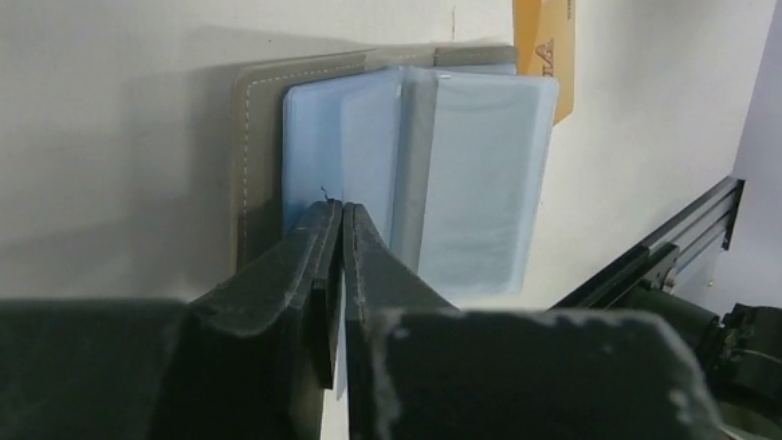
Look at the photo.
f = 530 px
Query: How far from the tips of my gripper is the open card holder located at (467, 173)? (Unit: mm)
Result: 65 millimetres
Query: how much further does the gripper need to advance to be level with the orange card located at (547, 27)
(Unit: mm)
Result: 129 millimetres
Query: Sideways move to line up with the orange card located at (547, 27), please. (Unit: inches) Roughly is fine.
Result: Right 4 inches
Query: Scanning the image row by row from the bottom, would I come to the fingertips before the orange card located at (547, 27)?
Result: Yes
